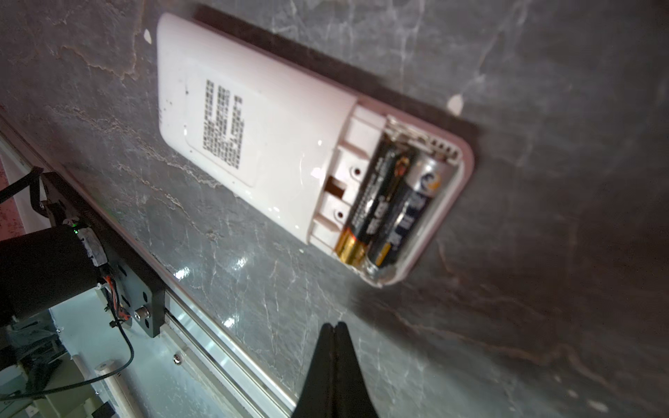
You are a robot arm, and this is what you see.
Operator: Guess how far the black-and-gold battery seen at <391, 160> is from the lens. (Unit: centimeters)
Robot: 6.6cm
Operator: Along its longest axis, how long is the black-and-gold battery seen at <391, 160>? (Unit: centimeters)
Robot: 4.3cm
